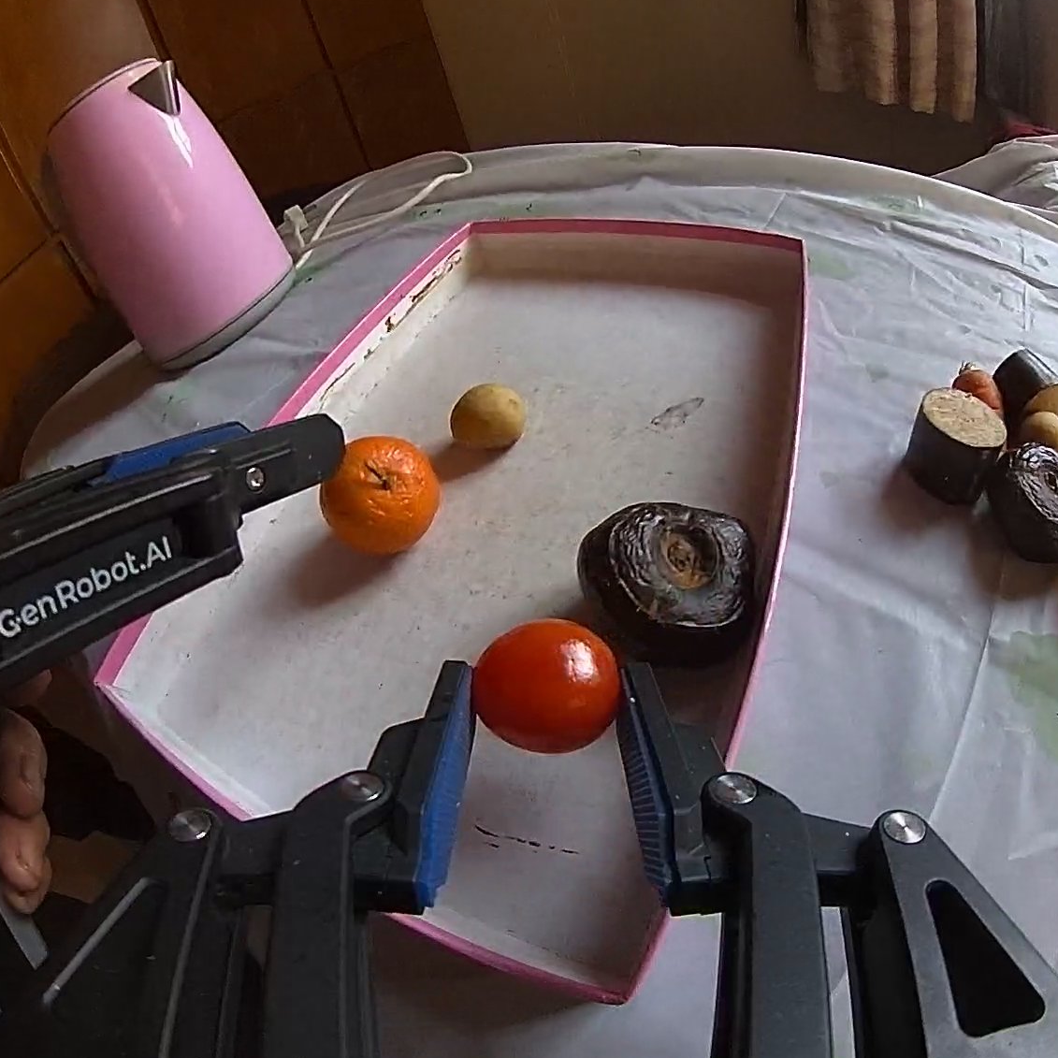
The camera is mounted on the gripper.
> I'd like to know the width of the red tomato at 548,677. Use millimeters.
30
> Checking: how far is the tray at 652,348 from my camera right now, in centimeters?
23.9
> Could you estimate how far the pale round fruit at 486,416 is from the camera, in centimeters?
20.0
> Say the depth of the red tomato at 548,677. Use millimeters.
111
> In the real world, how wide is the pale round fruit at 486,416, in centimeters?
2.7
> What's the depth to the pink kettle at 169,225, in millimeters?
295
